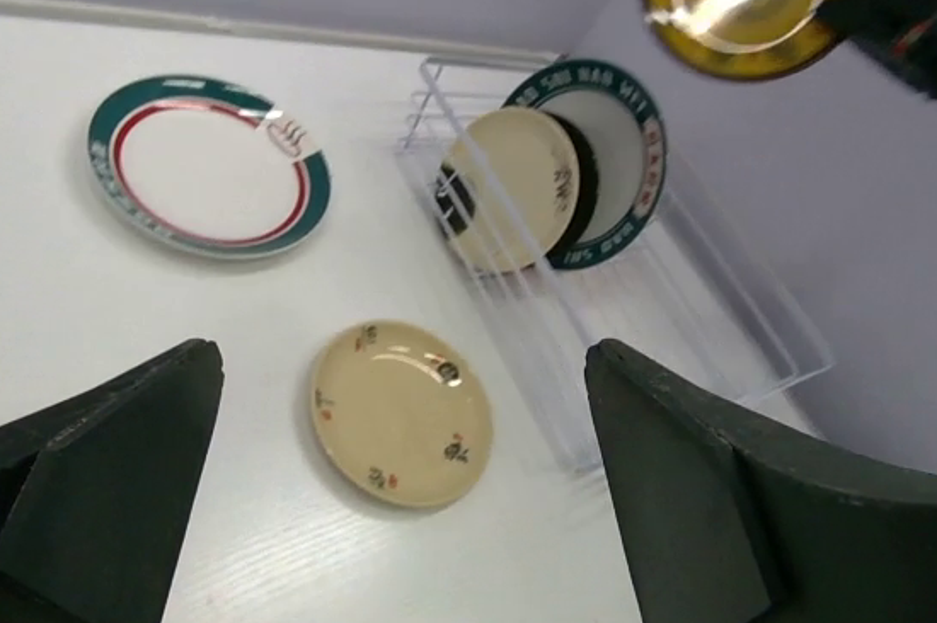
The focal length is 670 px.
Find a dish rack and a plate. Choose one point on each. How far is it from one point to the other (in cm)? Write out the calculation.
Dish rack: pixel (687, 293), depth ≈ 79.8 cm
Plate: pixel (399, 404), depth ≈ 51.7 cm
Offset across the image ≈ 34.2 cm
Depth offset = 79.8 - 51.7 = 28.1 cm
Straight-line distance = √(offset across the image² + depth offset²) = √(34.2² + 28.1²) = 44.3 cm
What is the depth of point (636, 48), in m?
0.939
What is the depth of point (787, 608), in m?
0.067
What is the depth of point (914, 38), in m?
0.382
